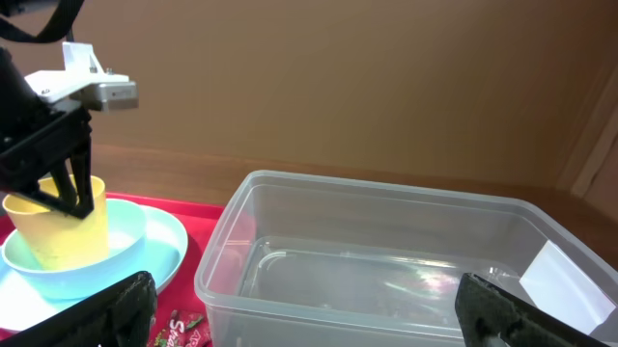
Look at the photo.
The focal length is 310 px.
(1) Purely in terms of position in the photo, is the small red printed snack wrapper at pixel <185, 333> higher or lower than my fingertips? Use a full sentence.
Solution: In the photo, the small red printed snack wrapper at pixel <185, 333> appears lower than the fingertips.
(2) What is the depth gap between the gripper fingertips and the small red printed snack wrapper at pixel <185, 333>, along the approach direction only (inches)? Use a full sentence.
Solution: In the pointing direction, the distance still to close between the jaws and the small red printed snack wrapper at pixel <185, 333> is 4.3 in.
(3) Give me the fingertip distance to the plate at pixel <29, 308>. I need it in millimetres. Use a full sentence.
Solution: The gap from the gripper tips to the plate at pixel <29, 308> is around 319 mm.
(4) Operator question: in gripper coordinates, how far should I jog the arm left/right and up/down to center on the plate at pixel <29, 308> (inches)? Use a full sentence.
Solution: The in-plane displacement from the gripper axis to the plate at pixel <29, 308> amounts to 9.7 in left and 6.1 in down.
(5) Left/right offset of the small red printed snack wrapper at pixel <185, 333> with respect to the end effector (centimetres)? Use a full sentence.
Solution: Measured sideways from the fingers, the position of the small red printed snack wrapper at pixel <185, 333> is 10.2 cm left.
